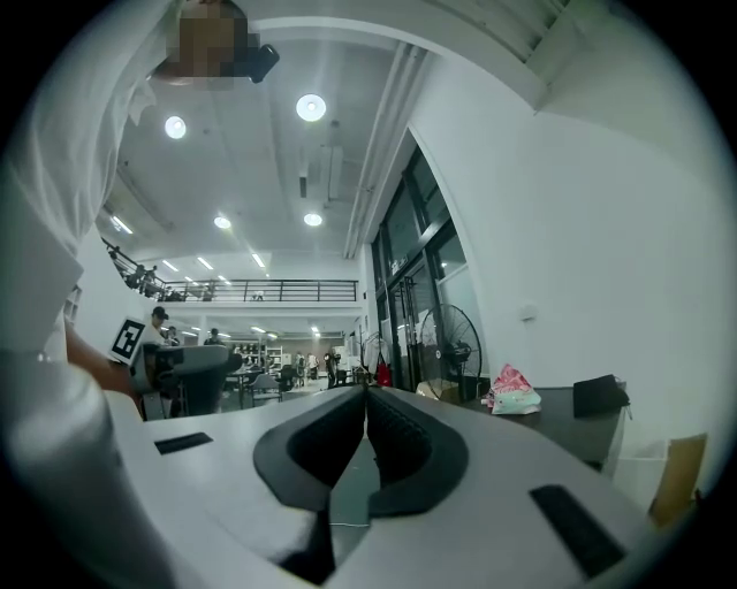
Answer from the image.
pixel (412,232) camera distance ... 3.29 metres
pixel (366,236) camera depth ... 5.40 metres
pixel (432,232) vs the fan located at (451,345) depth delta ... 1.05 metres
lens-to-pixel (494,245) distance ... 1.13 metres
